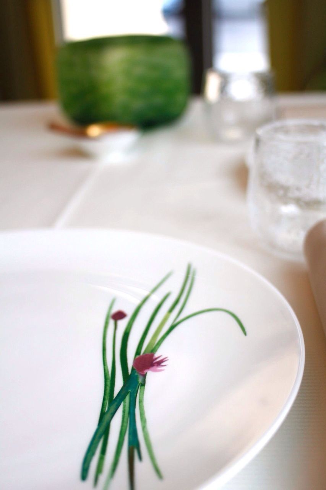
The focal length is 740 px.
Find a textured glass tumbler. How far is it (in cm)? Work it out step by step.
Pixel: (238, 103)
Edge pixels: (207, 121), (273, 82)
Apparent span = √((273 - 207)² + (121 - 82)²) = 77 px
Physical span ≈ 8.7 cm
Distance = focal length · physical span / apparent span = 740 · 8.7 / 77 = 83.6 cm
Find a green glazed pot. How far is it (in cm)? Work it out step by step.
Pixel: (123, 79)
Edge pixels: (57, 80), (189, 79)
Apparent span = √((189 - 57)² + (80 - 79)²) = 132 px
Physical span ≈ 16.1 cm
Distance = focal length · physical span / apparent span = 740 · 16.1 / 132 = 90.3 cm
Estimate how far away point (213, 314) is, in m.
0.533
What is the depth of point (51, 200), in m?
0.730
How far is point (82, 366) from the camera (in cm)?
50.9
